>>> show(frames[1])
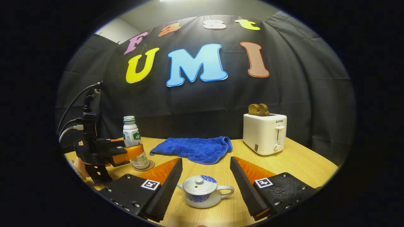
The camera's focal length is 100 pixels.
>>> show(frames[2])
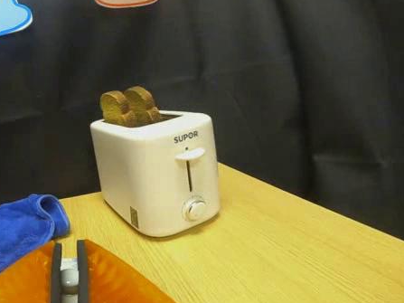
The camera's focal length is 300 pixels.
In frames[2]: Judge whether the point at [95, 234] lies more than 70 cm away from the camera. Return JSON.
{"answer": false}
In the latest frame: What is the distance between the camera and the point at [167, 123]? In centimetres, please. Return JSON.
{"answer_cm": 34.2}
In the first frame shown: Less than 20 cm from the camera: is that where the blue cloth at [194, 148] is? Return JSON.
{"answer": false}
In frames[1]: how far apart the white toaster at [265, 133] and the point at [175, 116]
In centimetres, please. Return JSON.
{"answer_cm": 45.3}
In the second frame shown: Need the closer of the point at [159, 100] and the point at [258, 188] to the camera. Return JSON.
{"answer": "point at [258, 188]"}
